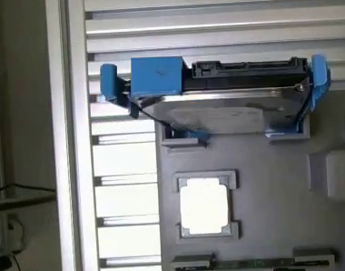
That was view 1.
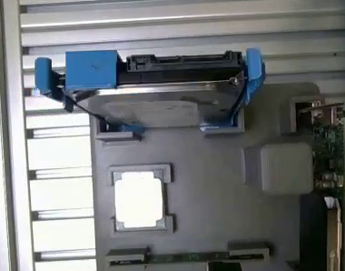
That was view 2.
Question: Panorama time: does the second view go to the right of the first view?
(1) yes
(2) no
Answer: (1) yes

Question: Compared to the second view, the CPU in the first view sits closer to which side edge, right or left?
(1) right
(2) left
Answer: (1) right

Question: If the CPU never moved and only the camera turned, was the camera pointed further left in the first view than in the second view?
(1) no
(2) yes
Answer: (2) yes

